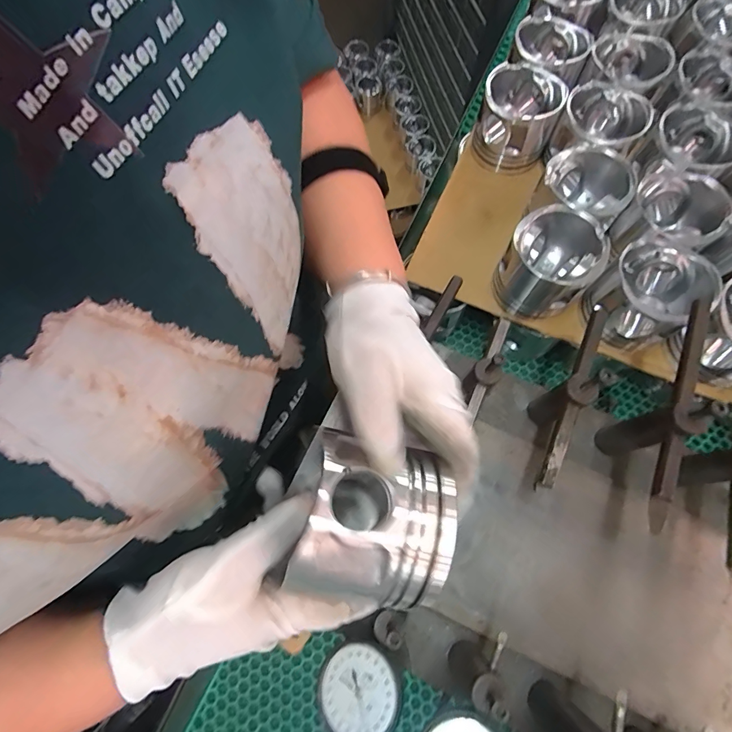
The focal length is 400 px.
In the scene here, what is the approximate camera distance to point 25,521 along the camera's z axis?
0.431 feet

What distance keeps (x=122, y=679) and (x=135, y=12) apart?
273 mm

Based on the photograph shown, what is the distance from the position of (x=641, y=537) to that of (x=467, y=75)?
3.485 feet

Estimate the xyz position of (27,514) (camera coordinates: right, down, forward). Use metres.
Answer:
(-0.112, 0.049, 0.132)

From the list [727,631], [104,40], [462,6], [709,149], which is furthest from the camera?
[462,6]

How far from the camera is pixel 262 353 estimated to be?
7.96 inches

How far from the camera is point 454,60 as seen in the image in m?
1.016

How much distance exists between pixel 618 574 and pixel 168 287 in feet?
1.171

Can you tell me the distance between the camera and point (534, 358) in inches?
19.43

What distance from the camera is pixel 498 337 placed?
0.353 m

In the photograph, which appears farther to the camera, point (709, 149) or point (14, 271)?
point (709, 149)

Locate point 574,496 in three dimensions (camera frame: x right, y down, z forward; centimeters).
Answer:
(16.8, 10.5, 32.0)

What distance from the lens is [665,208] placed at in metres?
0.411

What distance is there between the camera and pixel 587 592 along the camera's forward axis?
294mm

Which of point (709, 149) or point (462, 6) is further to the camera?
point (462, 6)

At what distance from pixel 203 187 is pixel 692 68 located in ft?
1.882

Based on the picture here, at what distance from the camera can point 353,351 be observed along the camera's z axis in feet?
0.695

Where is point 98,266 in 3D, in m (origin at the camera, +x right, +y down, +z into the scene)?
(-0.095, -0.035, 0.141)

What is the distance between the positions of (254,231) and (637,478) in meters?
0.353

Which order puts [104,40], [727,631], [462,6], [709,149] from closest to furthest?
[104,40]
[727,631]
[709,149]
[462,6]

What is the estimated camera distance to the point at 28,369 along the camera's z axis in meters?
0.132

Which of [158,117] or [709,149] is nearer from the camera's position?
[158,117]

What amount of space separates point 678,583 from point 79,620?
395mm
